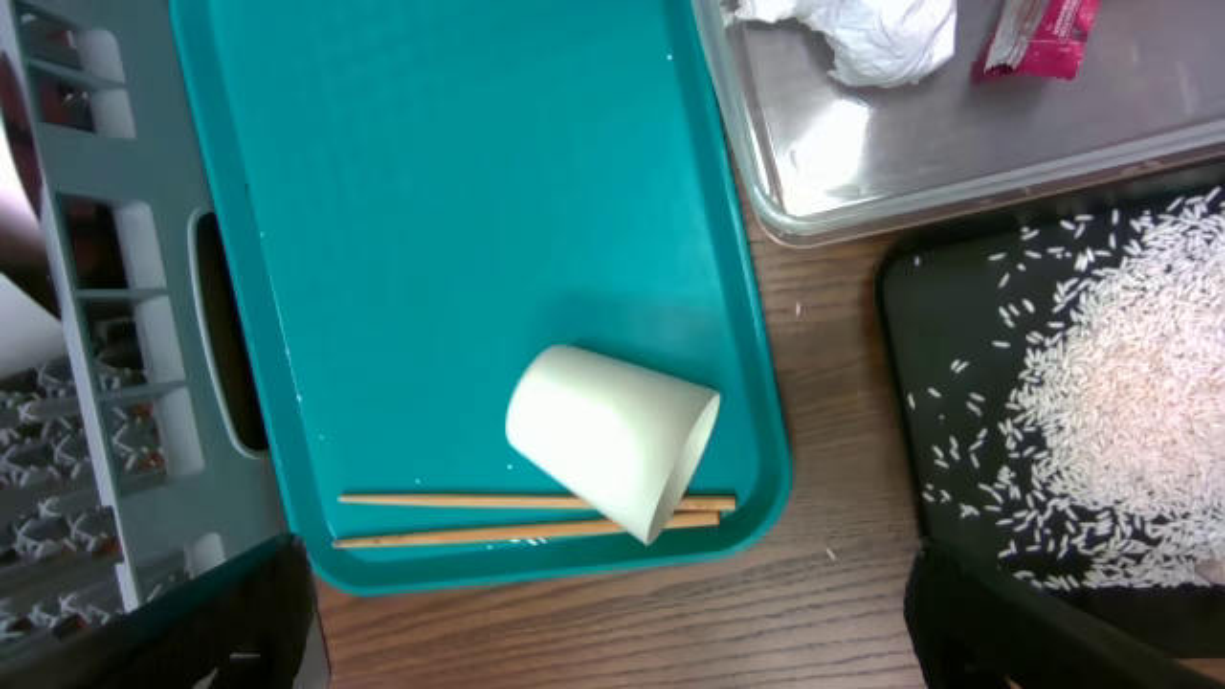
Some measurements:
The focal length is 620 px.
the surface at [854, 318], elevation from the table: 0.0 inches
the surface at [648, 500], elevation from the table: 3.0 inches
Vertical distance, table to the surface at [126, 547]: 4.1 inches
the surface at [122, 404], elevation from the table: 3.5 inches
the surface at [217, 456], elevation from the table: 1.8 inches
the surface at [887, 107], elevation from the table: 0.0 inches
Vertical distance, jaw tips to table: 9.2 inches
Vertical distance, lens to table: 12.6 inches
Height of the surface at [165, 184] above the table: 1.6 inches
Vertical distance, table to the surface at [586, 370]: 1.9 inches
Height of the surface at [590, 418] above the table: 2.6 inches
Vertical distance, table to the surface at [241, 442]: 1.2 inches
